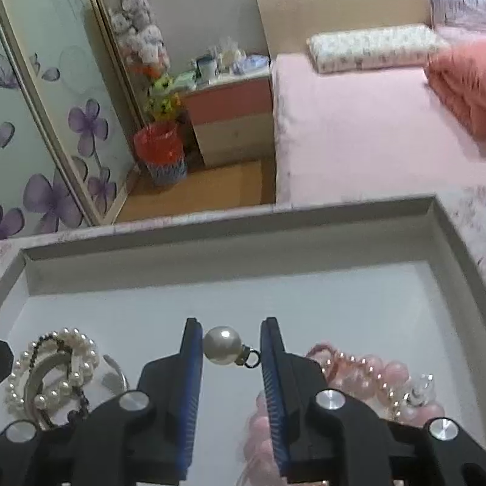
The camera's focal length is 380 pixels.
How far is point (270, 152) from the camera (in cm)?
193.8
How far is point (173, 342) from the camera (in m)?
0.220
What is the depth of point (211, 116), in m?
1.857
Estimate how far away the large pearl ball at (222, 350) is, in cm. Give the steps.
Physical size ≈ 1.3 cm
Edge pixels: (222, 326), (222, 365)
Size in pixels = 365 - 326 = 39 px
Depth = focal length × physical size / size in pixels = 380 × 1.3 / 39 = 12.7 cm
